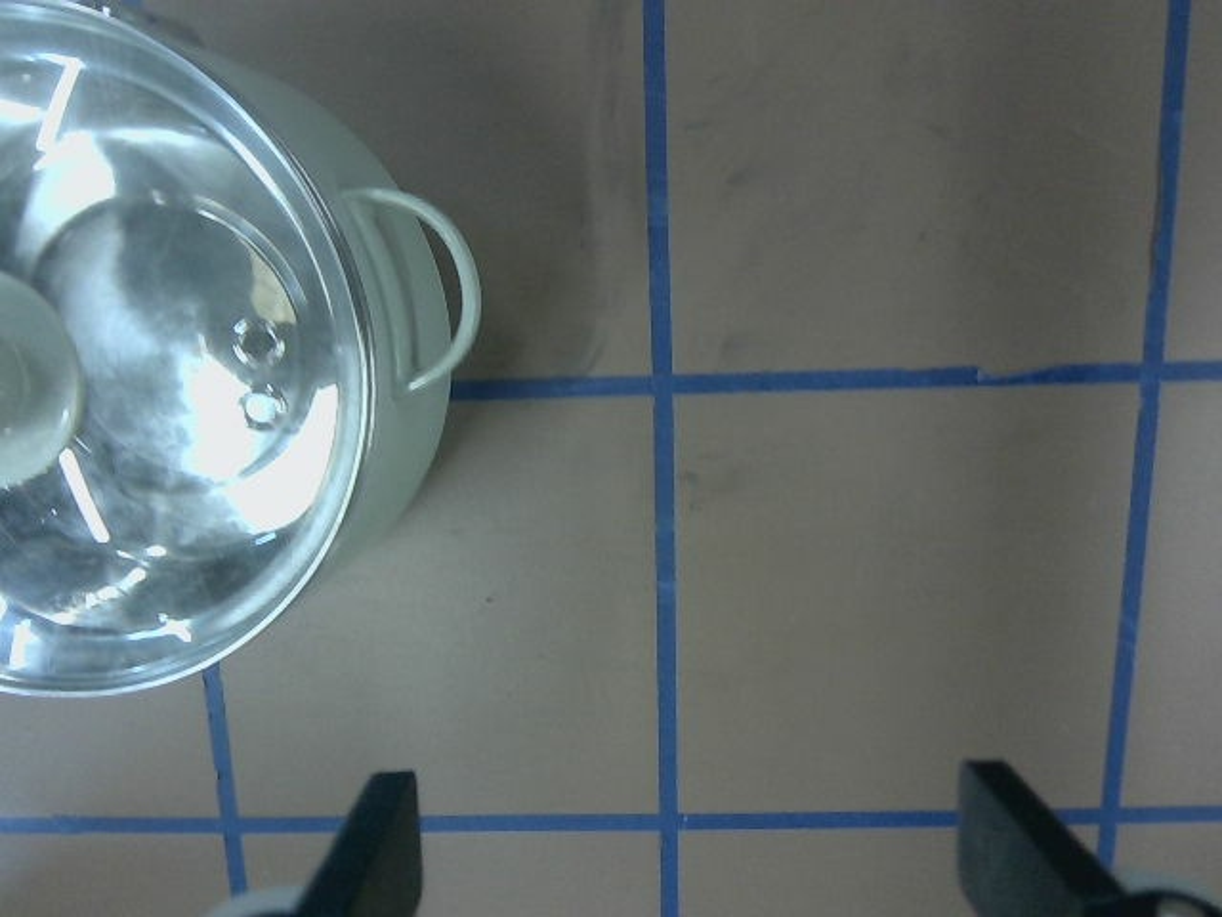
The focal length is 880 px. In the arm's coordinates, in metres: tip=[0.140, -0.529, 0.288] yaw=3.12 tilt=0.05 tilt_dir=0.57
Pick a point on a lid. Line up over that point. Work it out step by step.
Lid: at (184, 373)
Going straight down, the gripper lands at: (662, 504)
Error right in the picture ≈ -0.192 m
Error up in the picture ≈ 0.072 m
Picture right, in the arm's axes = (cos(yaw), sin(yaw)) = (cos(3.12), sin(3.12)) = (-1.000, 0.022)
Picture up, in the arm's axes = (-sin(yaw), cos(yaw)) = (-0.022, -1.000)
Move = error right * picture right + error up * picture up = -0.192 * (-1.000, 0.022) + 0.072 * (-0.022, -1.000) = (0.190, -0.076) m
Goal = tip + move = (0.140, -0.529) + (0.190, -0.076) = (0.330, -0.605) m
Length of the move = sqrt(0.190^2 + (-0.076)^2) = 0.205 m
Lined up to begin with (within 0.02 m)? 0.205 >= 0.02, so no
